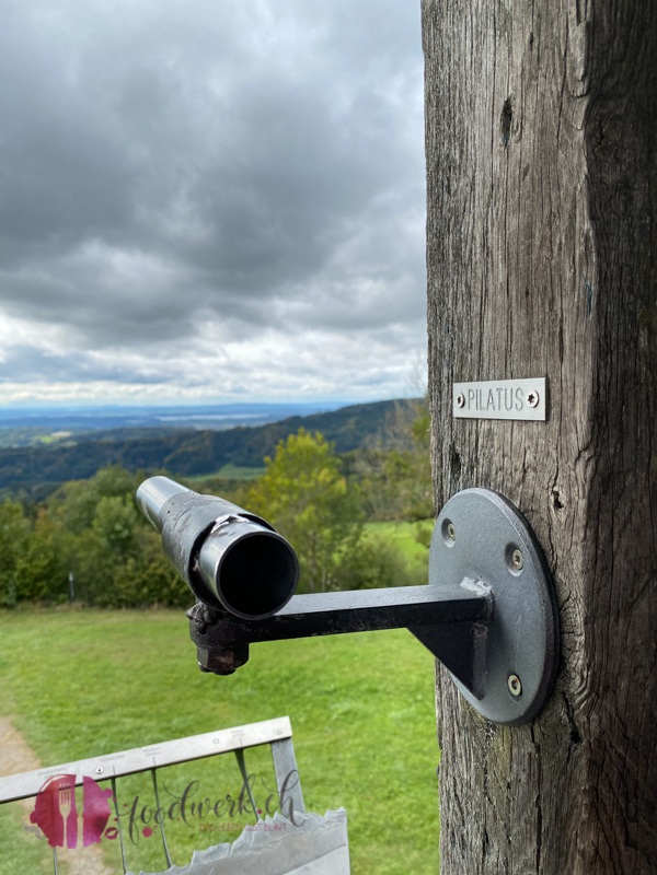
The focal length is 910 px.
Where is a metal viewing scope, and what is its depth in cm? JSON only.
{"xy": [442, 611], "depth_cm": 57.9}
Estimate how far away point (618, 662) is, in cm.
52.5
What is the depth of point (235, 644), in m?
0.528
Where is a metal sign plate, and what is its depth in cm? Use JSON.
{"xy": [500, 399], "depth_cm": 58.0}
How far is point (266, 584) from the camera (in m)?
0.498
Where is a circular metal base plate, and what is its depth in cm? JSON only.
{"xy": [515, 594], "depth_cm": 56.1}
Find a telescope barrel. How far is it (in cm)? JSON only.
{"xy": [221, 549], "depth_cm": 45.3}
